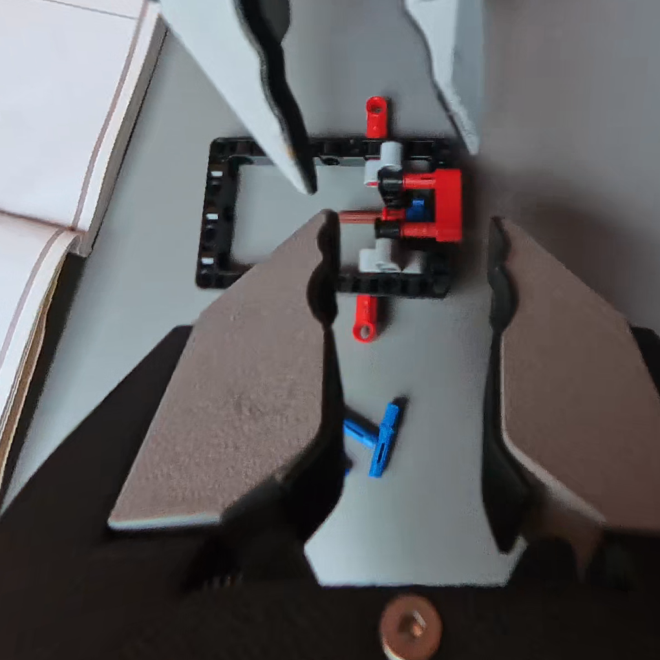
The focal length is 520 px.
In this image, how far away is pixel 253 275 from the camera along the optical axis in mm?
110

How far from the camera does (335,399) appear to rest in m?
0.08

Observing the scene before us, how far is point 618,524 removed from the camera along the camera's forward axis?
0.06 metres

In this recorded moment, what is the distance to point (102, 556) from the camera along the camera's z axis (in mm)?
68

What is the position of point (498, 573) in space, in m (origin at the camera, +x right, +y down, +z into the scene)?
(0.057, 0.078, 0.172)

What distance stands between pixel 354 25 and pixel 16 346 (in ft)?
0.54

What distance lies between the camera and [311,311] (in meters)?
0.10

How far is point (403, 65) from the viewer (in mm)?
185

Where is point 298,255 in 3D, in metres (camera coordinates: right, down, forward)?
(-0.006, -0.017, 0.114)

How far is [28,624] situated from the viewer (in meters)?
0.06

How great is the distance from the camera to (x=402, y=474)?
0.588 ft

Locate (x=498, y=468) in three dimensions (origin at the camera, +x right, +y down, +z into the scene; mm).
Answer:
(25, 20, 74)

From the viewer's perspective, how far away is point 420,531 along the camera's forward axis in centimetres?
17.7
